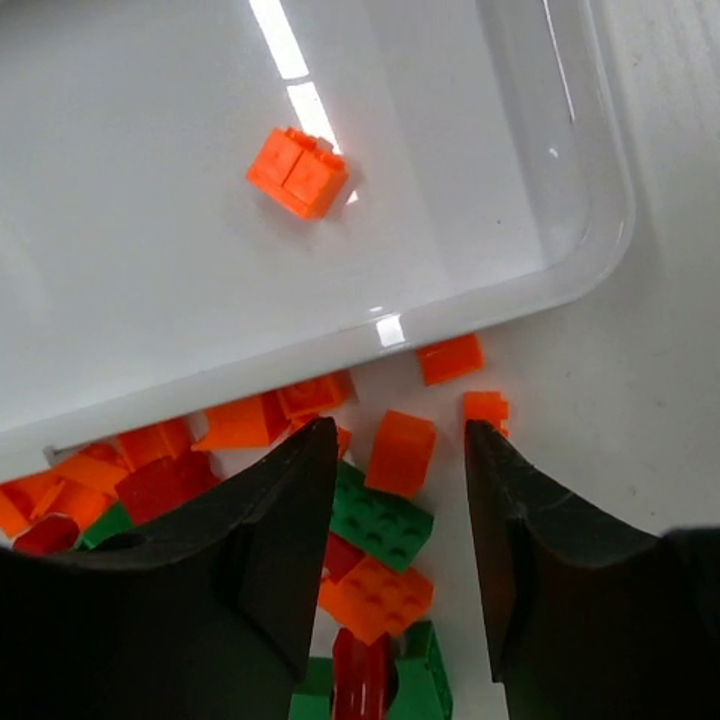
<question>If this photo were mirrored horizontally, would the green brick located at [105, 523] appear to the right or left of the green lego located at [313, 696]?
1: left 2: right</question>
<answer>2</answer>
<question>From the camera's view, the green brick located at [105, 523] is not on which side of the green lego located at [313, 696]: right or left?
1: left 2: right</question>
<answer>2</answer>
